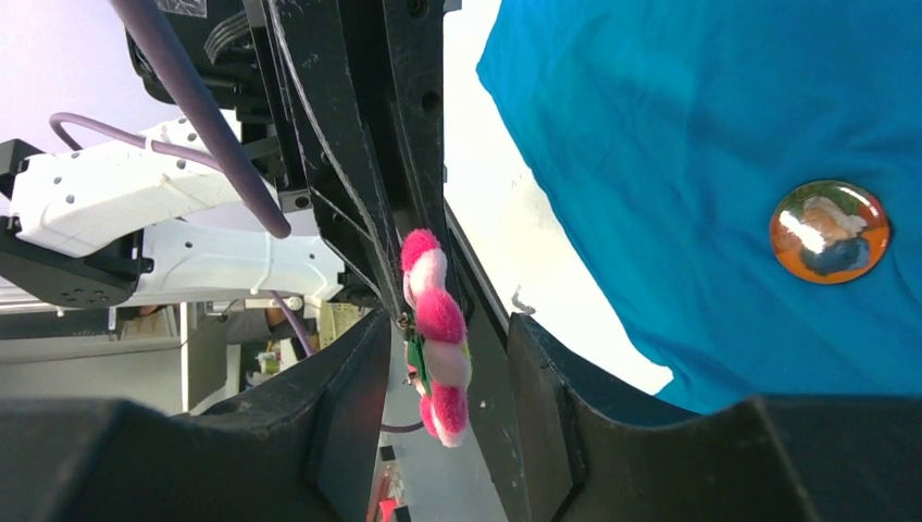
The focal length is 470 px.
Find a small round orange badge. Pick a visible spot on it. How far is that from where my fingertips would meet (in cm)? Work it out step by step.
Where the fingertips would meet: pixel (448, 318), depth ≈ 14.9 cm
Small round orange badge: pixel (831, 225), depth ≈ 19.3 cm
Ahead = object depth − fingertip depth = 19.3 − 14.9 = 4.4 cm
Right of the fingertips ≈ 15.8 cm
Down from the fingertips ≈ -3.3 cm
Straight-line distance = √(ahead² + right² + down²) = √(4.4² + 15.8² + (-3.3)²) = 16.7 cm
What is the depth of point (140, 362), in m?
2.902
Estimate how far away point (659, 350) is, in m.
0.275
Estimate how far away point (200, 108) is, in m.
0.108
